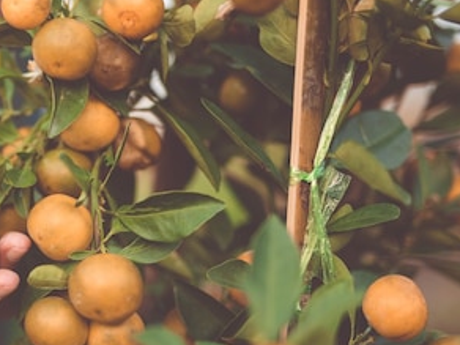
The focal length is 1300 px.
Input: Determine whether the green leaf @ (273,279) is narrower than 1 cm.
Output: no
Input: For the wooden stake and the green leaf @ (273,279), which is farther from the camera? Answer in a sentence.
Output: I'd go with the wooden stake.
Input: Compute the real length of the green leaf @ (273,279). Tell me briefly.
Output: About 5.8 cm.
